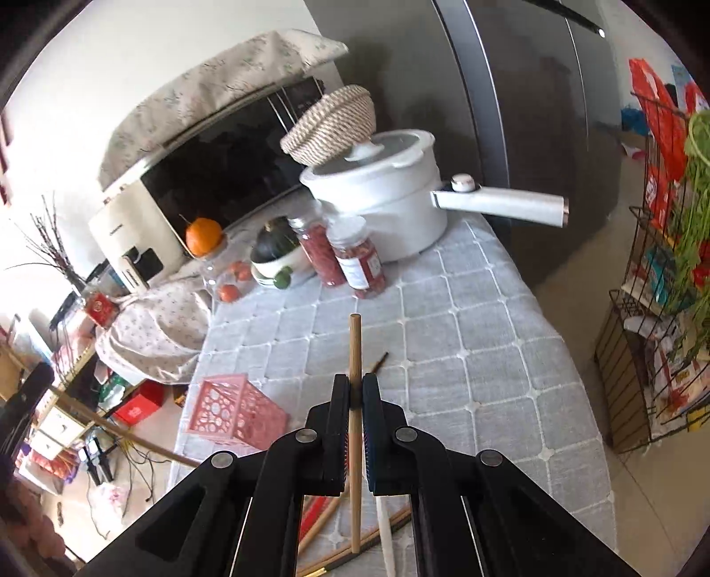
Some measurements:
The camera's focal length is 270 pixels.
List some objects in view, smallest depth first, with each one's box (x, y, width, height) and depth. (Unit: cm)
- pink plastic basket: [187, 374, 101, 76], 31.5 cm
- woven rope basket: [280, 85, 95, 82], 32.7 cm
- white electric pot: [300, 130, 267, 132], 34.7 cm
- glass jar: [327, 216, 59, 82], 37.3 cm
- glass jar: [288, 199, 58, 87], 38.8 cm
- orange fruit: [185, 217, 38, 40], 46.1 cm
- white bowl: [252, 245, 60, 33], 46.8 cm
- dark green squash: [251, 216, 49, 47], 48.2 cm
- black microwave oven: [140, 77, 183, 162], 49.1 cm
- glass jar: [199, 237, 53, 65], 53.6 cm

